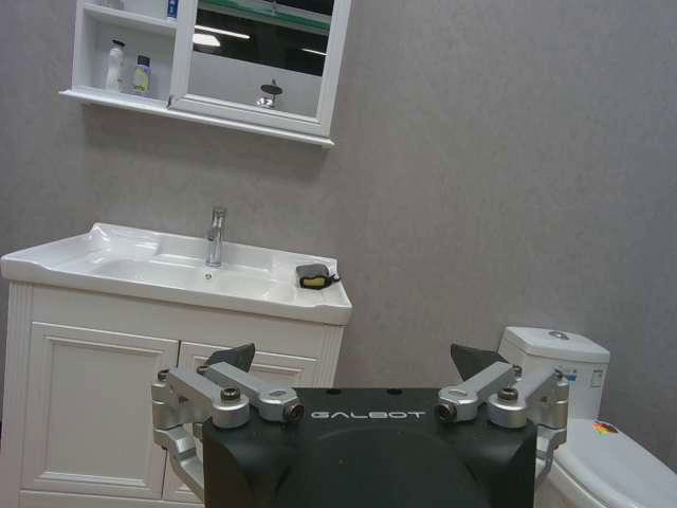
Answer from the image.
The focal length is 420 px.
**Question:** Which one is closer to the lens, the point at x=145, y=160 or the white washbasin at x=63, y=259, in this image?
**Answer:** the white washbasin at x=63, y=259

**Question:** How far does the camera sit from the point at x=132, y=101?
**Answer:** 1.19 m

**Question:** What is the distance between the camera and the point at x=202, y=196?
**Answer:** 1.35 m

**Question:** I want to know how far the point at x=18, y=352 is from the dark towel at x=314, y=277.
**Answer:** 0.75 m

